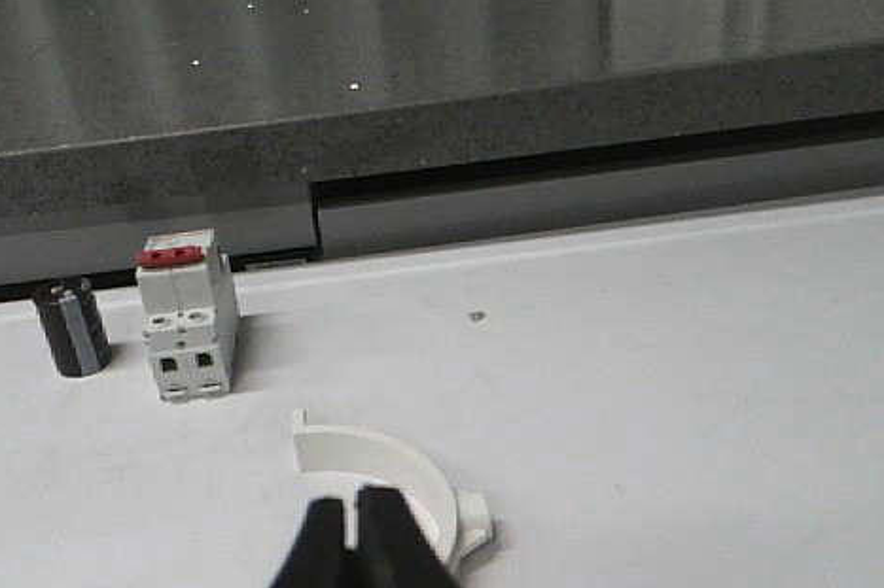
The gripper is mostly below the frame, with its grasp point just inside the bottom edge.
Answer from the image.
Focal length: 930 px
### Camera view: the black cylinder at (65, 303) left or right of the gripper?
Left.

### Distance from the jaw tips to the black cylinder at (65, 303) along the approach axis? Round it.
0.35 m.

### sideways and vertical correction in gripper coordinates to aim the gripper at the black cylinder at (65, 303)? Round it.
Left by 0.15 m, then down by 0.09 m.

